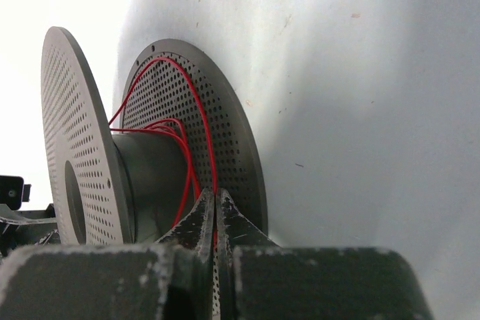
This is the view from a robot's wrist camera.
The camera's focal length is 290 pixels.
Forward gap along the tool axis between gripper tips and the dark grey perforated spool at pixel (161, 100)?
=> 70 millimeters.
How much do the fingers need to go left or right to get in line with the dark grey perforated spool at pixel (161, 100)?
=> 37 millimeters left.
